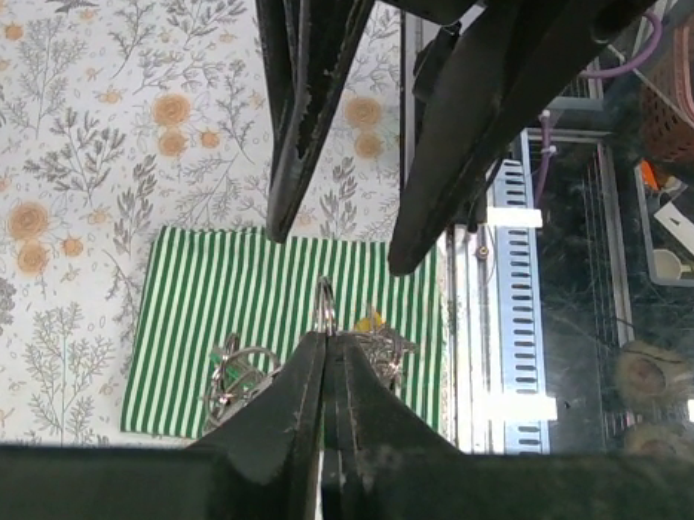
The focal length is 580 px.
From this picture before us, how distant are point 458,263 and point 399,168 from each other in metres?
0.116

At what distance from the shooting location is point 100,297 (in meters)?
0.538

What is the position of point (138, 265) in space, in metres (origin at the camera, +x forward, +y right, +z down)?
(0.550, -0.200, 0.005)

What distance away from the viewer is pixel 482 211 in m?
0.579

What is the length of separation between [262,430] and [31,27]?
0.713 m

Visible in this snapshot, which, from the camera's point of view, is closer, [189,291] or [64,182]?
[189,291]

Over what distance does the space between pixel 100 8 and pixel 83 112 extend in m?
0.138

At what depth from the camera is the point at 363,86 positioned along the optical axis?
62.7cm

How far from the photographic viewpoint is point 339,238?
1.862ft

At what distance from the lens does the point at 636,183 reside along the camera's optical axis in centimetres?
60.1

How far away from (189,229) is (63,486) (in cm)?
54.4

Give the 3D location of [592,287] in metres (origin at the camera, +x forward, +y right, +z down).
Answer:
(0.560, 0.236, 0.027)

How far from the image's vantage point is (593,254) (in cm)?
57.2

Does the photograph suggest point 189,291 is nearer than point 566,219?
Yes

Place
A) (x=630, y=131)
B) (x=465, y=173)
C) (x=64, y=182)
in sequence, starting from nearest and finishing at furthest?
1. (x=465, y=173)
2. (x=64, y=182)
3. (x=630, y=131)

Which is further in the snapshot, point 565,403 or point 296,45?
point 565,403

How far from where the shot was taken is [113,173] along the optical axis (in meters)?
0.582

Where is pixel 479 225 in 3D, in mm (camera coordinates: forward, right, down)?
(578, 131, -34)

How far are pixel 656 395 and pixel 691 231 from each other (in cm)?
17.7

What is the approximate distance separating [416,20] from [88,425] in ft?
1.777

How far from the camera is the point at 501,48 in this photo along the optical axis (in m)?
0.130

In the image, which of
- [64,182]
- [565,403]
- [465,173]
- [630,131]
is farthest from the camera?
[630,131]

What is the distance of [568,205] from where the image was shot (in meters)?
0.589
